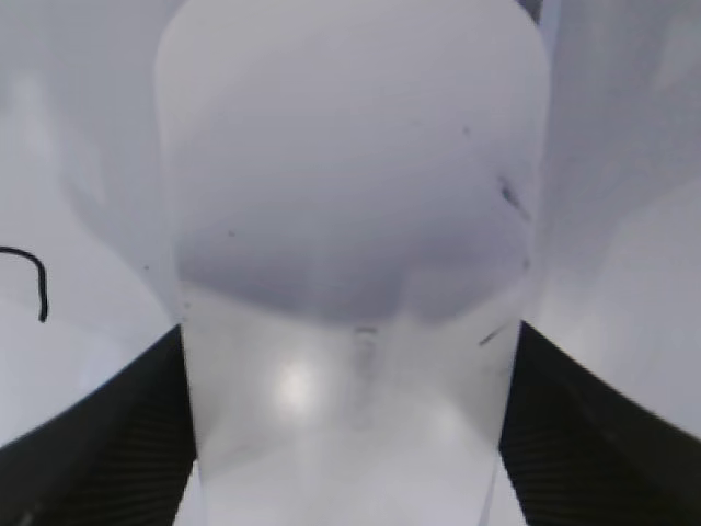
the eraser located at [351, 219] camera depth ... 8.4 centimetres
estimated depth of pixel [319, 127] ... 7.9 centimetres
pixel [256, 250] depth estimate ... 8.7 centimetres
pixel [417, 385] depth ... 9.8 centimetres
pixel [210, 99] distance to camera ... 7.8 centimetres
pixel [92, 170] camera range ... 10.4 centimetres
estimated 3D distance, pixel [389, 349] to the eraser located at [351, 219] ... 2.5 centimetres
